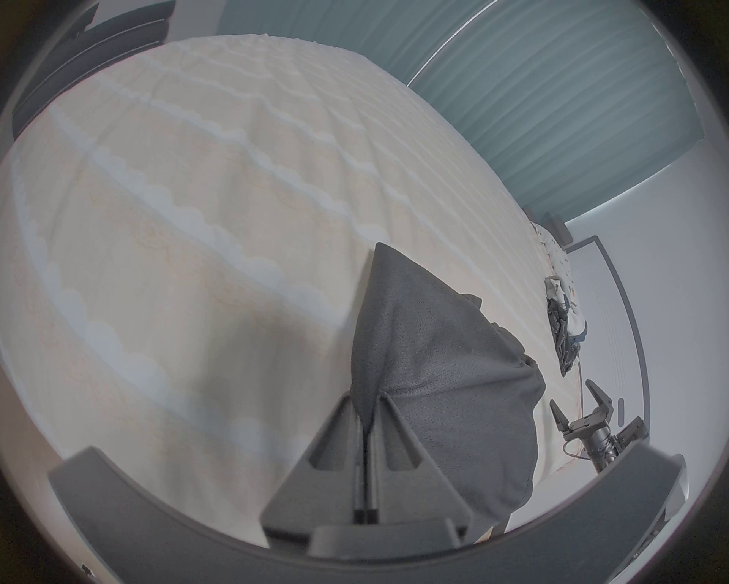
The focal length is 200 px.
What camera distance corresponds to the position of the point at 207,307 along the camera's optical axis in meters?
0.077

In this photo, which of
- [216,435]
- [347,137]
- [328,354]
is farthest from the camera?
[347,137]

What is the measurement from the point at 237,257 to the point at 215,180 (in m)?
0.058

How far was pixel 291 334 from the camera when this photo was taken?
9.6 cm

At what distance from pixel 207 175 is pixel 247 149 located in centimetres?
4.1

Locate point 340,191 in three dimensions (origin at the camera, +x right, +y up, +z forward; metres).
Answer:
(-0.020, 0.083, 0.152)

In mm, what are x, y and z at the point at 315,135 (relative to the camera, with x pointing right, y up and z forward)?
(-48, 155, 162)

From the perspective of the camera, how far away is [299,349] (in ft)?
0.315

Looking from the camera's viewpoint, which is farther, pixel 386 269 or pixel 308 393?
pixel 386 269

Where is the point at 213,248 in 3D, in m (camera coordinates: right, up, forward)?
(-0.078, 0.023, 0.086)

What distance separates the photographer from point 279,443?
0.242 feet

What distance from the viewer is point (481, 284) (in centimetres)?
24.2

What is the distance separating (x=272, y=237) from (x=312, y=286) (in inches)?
1.49

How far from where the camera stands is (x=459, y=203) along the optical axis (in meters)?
0.305

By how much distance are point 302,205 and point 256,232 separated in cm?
4.0

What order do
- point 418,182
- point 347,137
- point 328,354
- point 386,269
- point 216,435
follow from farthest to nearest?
point 418,182 > point 347,137 > point 386,269 > point 328,354 > point 216,435

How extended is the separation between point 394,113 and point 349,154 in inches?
11.59

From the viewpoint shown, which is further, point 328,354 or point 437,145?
point 437,145

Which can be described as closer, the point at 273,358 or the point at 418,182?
the point at 273,358

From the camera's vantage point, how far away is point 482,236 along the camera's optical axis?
12.24 inches

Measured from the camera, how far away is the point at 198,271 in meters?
0.079

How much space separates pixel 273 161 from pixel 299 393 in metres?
0.159

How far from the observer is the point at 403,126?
1.020ft
